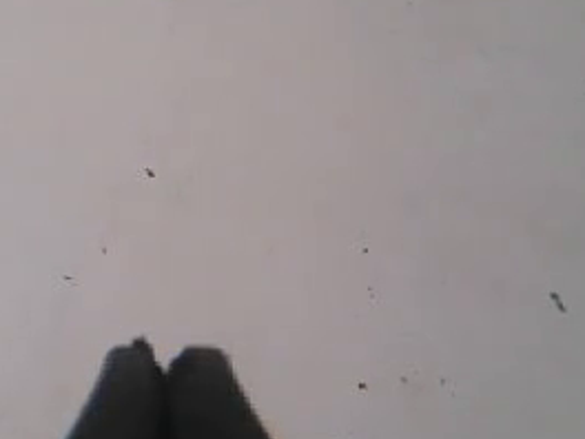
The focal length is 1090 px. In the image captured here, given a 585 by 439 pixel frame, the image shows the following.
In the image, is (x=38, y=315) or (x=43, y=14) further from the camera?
(x=43, y=14)

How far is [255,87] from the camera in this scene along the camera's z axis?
433mm

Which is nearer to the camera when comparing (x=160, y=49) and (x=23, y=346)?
(x=23, y=346)

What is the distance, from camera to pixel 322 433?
31.1 centimetres

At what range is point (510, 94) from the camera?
43.5 centimetres

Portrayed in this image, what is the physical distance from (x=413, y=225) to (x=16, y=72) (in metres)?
0.18

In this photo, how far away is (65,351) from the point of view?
330 mm

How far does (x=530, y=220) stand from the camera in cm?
38.1

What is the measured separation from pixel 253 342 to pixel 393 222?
7.3 cm

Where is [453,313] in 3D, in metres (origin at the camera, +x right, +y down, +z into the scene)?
(0.048, 0.028, 0.348)

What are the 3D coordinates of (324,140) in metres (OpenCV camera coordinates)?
(0.012, -0.029, 0.410)

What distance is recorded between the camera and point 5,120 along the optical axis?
1.359 feet

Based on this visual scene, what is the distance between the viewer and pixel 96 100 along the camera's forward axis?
0.42 m

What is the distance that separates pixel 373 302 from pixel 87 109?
144mm

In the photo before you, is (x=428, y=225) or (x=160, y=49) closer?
(x=428, y=225)

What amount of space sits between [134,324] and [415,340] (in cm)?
8.5

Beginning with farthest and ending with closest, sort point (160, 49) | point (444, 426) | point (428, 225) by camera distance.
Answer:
point (160, 49), point (428, 225), point (444, 426)

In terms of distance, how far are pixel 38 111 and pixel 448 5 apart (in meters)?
0.18

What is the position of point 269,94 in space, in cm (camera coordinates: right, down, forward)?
(-0.9, -4.9, 43.1)

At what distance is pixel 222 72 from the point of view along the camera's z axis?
0.44 m

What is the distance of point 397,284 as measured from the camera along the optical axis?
0.36 meters

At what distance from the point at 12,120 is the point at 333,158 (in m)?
0.12

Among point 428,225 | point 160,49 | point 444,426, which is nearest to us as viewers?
point 444,426
